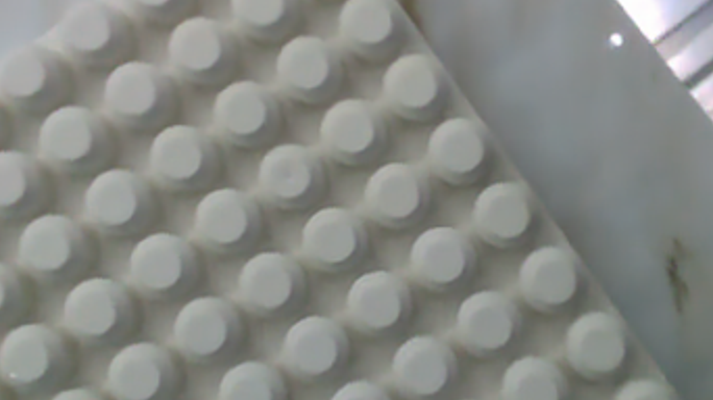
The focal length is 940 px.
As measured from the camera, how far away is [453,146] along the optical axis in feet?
1.232

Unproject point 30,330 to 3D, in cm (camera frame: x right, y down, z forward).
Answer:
(-13.0, 5.2, 38.5)

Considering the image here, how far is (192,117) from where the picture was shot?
1.296ft

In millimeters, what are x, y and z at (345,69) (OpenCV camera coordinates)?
(-5, -54, 389)

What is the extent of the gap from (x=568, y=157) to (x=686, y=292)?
0.078 metres

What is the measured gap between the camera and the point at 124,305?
0.388m

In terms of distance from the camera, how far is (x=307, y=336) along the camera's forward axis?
385mm

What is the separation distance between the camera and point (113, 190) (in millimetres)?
386

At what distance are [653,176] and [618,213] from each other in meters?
0.023

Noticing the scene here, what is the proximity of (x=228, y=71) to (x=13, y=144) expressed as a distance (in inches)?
3.69

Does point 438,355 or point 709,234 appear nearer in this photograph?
point 438,355

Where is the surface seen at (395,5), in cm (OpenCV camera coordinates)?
(1.6, -8.0, 38.7)

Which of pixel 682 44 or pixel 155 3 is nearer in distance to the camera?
pixel 155 3

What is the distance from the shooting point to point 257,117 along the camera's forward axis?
0.383 meters

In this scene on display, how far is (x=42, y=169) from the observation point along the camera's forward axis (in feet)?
1.289

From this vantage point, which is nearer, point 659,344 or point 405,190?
point 405,190

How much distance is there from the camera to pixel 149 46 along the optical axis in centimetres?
39.5

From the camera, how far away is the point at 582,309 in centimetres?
37.5

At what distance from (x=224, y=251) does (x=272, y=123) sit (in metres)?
0.056

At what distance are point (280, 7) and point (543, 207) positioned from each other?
0.440ft

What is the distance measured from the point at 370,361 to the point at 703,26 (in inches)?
8.25
